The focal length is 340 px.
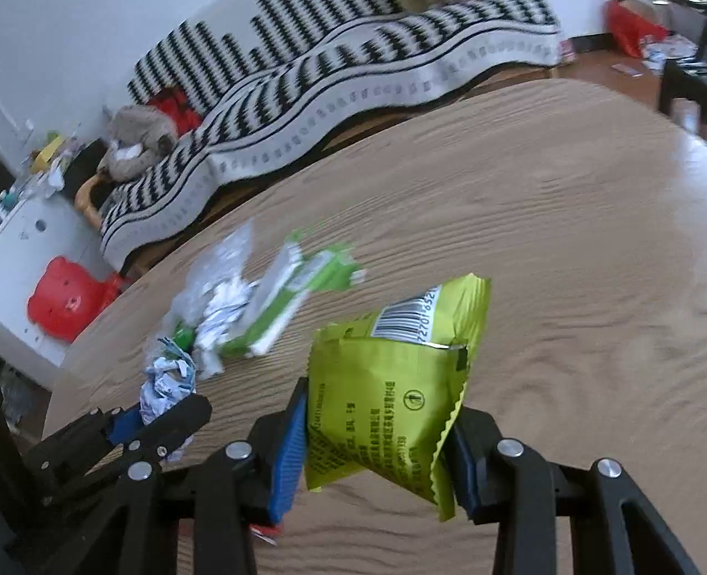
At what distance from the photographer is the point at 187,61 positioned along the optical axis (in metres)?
1.06

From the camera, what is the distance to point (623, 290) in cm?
16.5

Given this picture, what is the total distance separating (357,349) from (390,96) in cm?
84.3

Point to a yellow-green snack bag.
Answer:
(395, 388)

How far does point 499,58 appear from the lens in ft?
2.26

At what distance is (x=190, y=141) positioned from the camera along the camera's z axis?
904 mm

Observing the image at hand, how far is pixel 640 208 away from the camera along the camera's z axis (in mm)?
187

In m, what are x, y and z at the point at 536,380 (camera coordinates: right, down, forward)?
(0.102, 0.052, 0.166)

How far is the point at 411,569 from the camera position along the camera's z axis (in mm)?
132

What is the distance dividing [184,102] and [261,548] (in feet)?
4.81

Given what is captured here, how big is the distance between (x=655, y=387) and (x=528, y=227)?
14.9 centimetres

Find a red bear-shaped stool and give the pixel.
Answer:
[68,305]

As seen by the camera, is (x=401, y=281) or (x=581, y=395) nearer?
(x=581, y=395)

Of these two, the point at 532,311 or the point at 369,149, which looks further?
the point at 369,149

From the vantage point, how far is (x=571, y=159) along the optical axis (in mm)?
247

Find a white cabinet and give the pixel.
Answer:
(1, 249)

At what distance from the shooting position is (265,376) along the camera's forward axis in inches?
10.20

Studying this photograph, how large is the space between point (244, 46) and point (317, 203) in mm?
1166

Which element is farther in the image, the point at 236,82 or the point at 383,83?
the point at 236,82

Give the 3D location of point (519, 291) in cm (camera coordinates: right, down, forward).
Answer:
(10.8, 0.2, 20.3)
